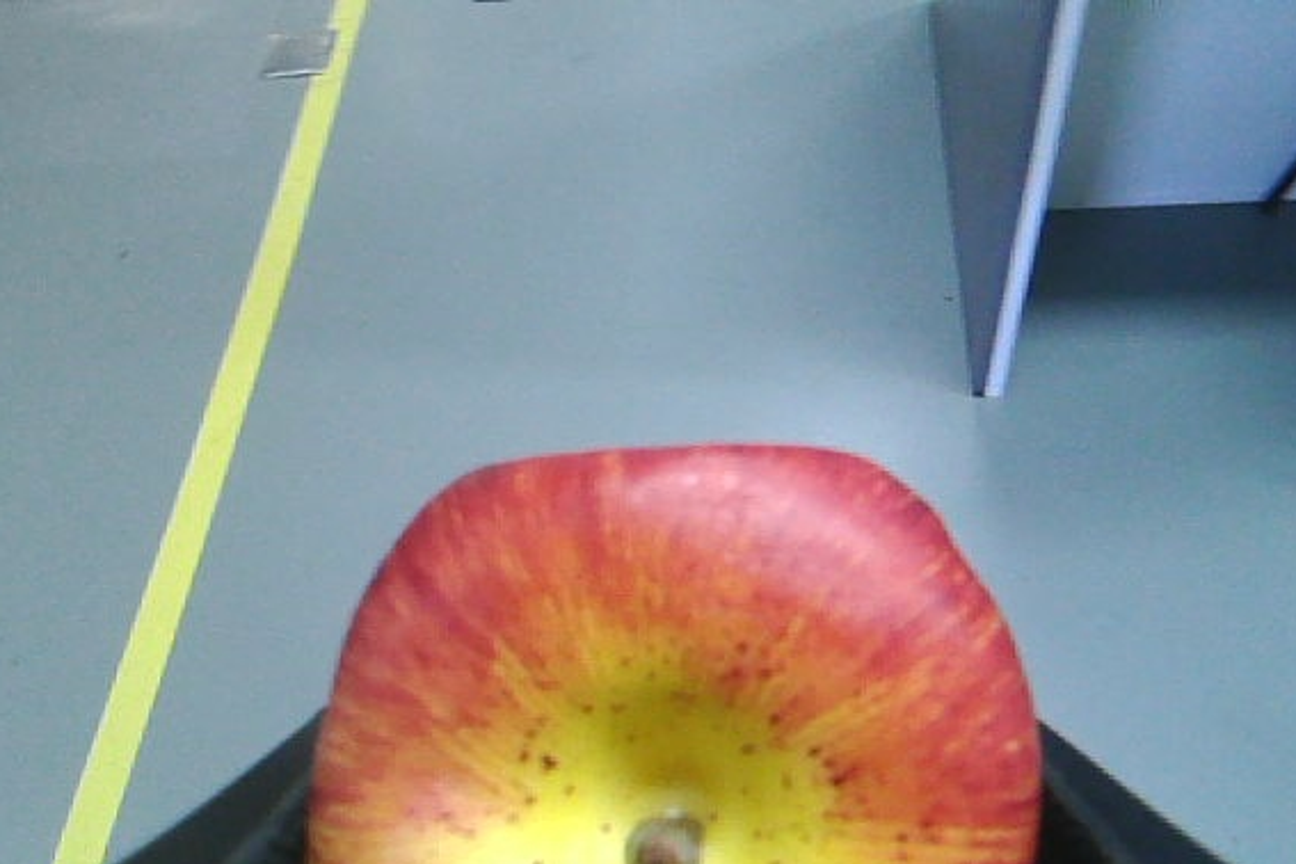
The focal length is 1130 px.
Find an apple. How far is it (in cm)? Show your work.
Location: (675, 805)
Edge pixels: (316, 771), (1038, 771)
Span in pixels = 1038 − 316 = 722 px
True span ≈ 6.7 cm
Depth = focal length × true span ÷ span in pixels = 1130 × 6.7 ÷ 722 = 10.5 cm
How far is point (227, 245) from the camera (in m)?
1.72
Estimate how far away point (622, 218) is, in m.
1.65
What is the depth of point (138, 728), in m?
1.34
